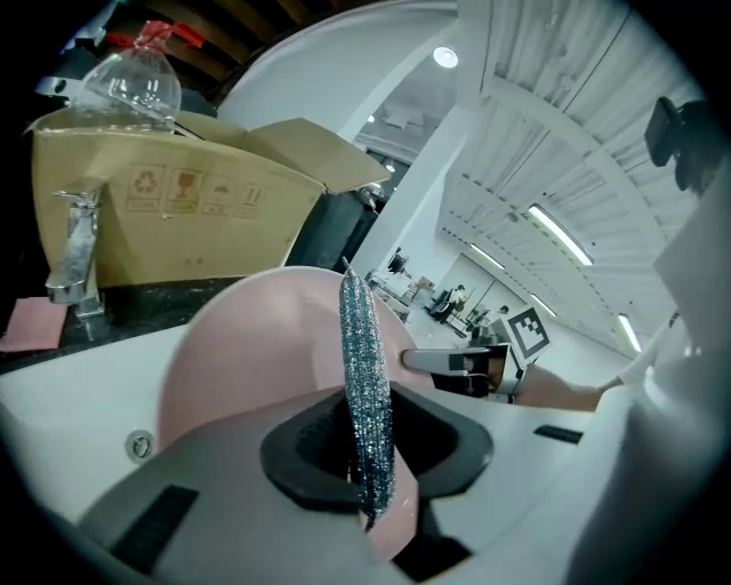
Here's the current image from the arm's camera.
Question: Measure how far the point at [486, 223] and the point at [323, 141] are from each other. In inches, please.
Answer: about 159.7 in

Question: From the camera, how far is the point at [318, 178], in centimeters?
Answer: about 40.7 cm

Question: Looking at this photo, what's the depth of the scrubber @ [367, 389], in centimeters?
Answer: about 8.0 cm

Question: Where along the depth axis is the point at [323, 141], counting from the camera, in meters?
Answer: about 0.496 m

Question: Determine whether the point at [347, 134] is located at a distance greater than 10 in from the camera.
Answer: yep

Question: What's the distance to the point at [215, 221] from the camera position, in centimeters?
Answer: about 23.1 cm

